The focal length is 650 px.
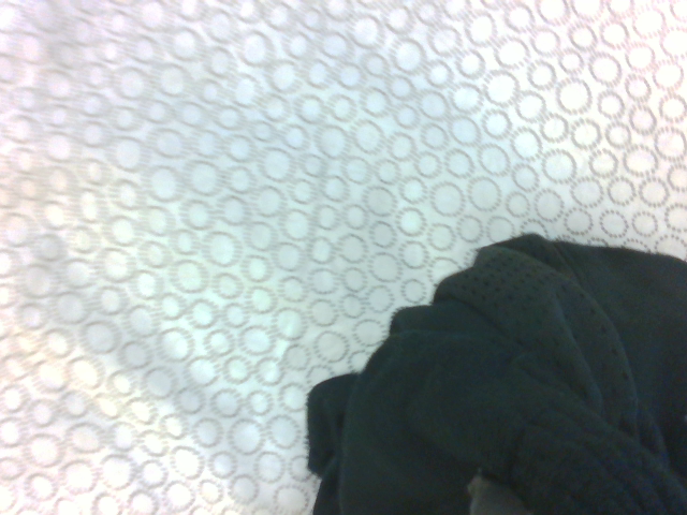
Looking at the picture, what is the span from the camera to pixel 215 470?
1.091ft

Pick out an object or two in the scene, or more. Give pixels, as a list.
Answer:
- dark fabric [515, 387]

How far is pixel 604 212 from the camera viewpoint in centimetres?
34.1

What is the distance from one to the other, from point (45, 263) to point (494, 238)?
0.235m

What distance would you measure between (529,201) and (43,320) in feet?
0.857

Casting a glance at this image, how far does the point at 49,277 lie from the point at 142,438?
9.7cm

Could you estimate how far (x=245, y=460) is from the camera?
33.3 cm

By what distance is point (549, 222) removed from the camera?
342mm

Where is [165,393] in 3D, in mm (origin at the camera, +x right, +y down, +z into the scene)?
(-92, 73, 337)

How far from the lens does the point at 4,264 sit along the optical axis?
13.55 inches

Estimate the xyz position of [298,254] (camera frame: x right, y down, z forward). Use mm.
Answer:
(-24, 2, 341)

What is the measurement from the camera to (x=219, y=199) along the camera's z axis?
13.54 inches

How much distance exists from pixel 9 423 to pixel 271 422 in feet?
0.439

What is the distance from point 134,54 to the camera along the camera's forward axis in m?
0.350

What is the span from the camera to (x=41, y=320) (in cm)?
34.2
